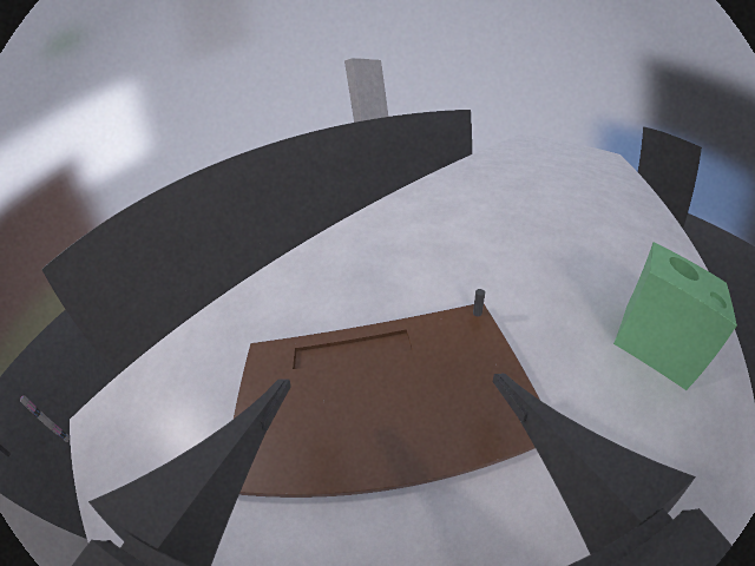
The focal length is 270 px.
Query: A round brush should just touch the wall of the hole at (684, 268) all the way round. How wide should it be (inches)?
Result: 1.2
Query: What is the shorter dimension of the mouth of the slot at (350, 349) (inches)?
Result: 0.8
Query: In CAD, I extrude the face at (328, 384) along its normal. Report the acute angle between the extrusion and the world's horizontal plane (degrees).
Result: 90
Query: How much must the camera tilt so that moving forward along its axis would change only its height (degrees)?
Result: 54
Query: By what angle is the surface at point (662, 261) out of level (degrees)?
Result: 1
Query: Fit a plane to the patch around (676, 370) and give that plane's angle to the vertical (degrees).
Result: 0
